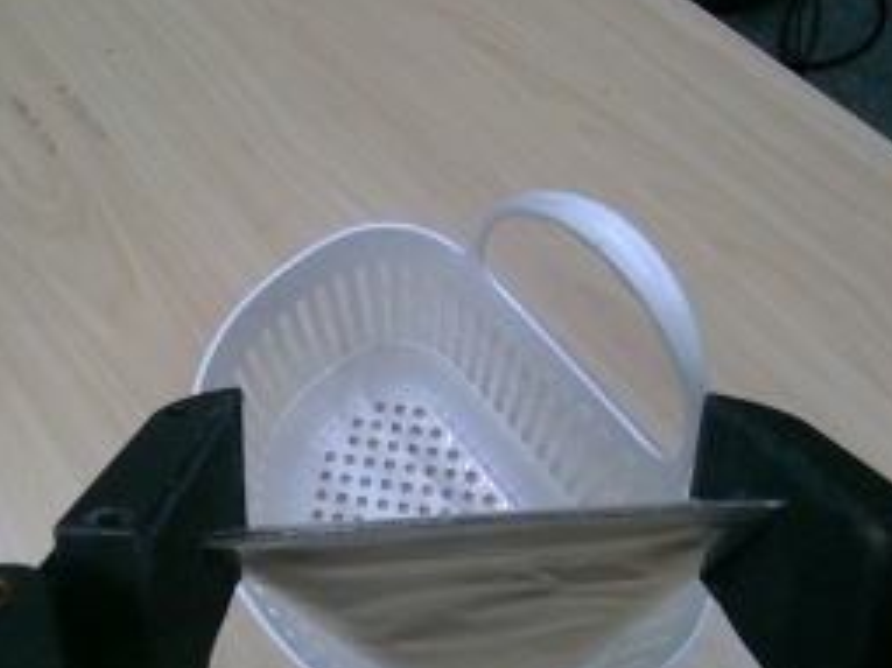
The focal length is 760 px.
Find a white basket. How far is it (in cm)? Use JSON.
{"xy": [428, 410], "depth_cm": 32.6}
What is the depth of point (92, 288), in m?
0.364
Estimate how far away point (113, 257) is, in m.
0.371
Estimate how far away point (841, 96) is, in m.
1.275
